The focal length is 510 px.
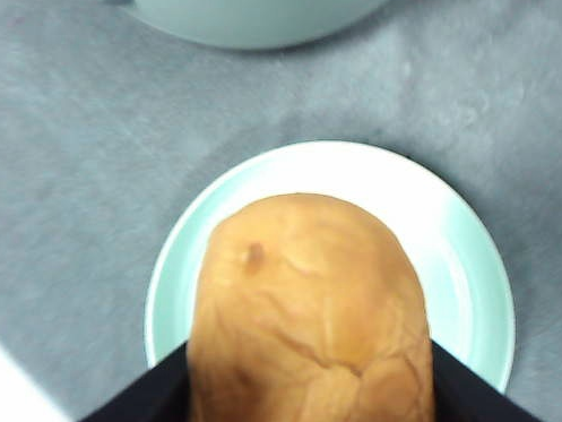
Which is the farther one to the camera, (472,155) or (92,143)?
(92,143)

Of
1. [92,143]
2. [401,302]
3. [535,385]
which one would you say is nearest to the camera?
[401,302]

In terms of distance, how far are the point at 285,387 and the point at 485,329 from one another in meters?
0.234

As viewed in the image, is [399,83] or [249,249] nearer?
[249,249]

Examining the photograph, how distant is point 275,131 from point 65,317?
17.0 centimetres

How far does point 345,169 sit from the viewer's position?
0.293 m

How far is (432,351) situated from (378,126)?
23.2 cm

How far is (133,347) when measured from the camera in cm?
31.1

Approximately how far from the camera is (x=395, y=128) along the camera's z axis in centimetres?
31.0

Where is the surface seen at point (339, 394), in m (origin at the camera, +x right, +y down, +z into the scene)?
(0.009, 0.029, 0.080)

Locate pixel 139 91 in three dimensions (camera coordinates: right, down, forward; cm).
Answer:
(-8.8, -7.5, 32.7)

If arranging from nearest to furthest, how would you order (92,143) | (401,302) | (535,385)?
(401,302) < (535,385) < (92,143)

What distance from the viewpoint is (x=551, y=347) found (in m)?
0.290

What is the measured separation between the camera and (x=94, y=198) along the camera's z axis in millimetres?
322

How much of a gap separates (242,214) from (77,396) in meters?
0.263

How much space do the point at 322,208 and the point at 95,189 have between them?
0.839 ft

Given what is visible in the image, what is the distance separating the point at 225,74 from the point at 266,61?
26 mm

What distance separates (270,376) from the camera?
8.1cm

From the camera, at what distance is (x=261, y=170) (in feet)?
0.956

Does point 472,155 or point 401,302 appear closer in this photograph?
point 401,302

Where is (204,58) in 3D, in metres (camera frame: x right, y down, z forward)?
(-0.048, -0.095, 0.325)

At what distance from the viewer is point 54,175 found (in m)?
0.326

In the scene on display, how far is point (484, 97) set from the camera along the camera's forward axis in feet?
1.009
